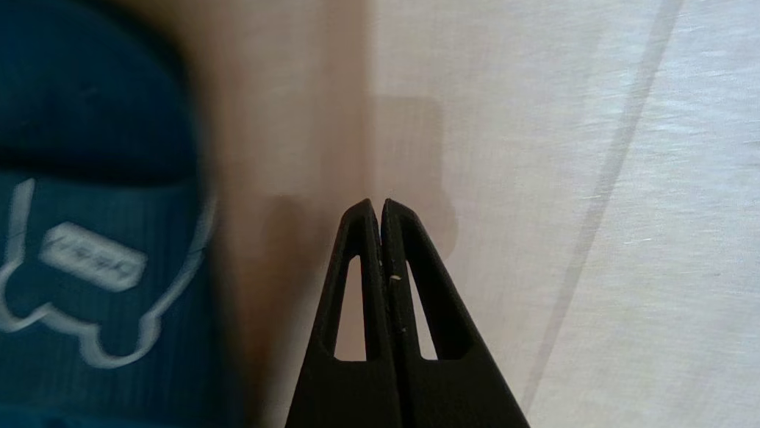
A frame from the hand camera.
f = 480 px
The white sticker at <84, 254> appears at a camera distance of 7 inches.
